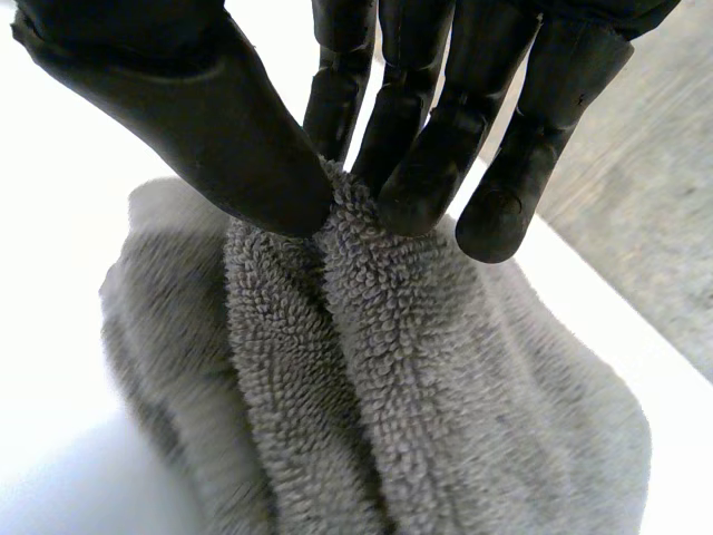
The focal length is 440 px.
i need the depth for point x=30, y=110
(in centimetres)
32.5
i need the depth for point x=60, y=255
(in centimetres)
26.0
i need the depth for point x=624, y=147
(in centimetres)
59.2
